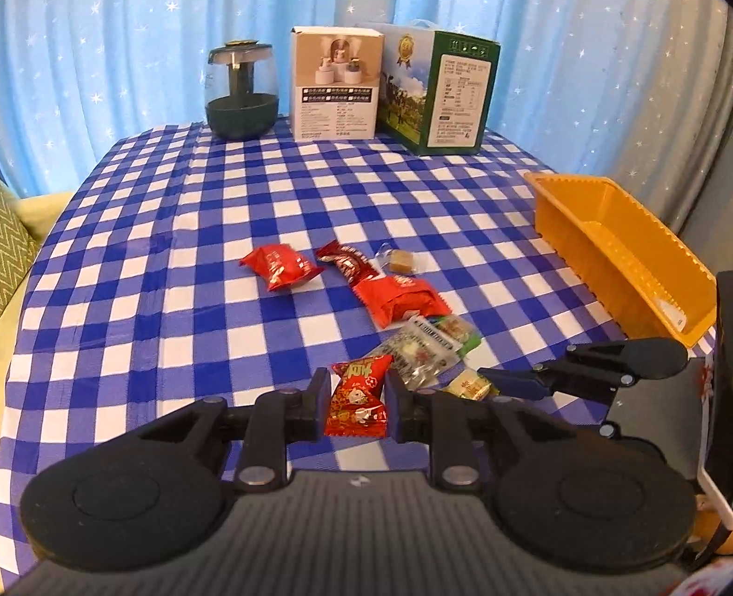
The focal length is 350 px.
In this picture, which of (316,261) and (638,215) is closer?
(316,261)

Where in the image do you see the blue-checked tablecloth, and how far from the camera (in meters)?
[183,277], 0.277 meters

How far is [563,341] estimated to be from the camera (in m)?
0.272

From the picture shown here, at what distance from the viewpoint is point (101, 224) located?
31.3 cm

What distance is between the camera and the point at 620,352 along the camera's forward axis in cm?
16.9

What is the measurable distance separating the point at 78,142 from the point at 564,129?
4.557ft

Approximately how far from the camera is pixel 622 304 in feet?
0.905

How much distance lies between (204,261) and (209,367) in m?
0.115

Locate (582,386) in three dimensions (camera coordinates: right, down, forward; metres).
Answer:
(0.124, 0.052, 0.168)

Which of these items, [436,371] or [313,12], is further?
[313,12]

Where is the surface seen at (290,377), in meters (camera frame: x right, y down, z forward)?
(-0.051, 0.053, 0.228)

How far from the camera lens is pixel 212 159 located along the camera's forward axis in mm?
441

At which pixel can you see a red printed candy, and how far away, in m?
(356,397), 0.143 m

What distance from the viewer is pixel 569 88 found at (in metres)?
0.682

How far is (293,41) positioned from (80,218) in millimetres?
381

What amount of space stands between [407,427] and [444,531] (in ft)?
0.157

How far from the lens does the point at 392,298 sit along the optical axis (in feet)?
0.849

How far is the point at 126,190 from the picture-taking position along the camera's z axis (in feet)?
1.205

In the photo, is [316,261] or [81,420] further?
[316,261]
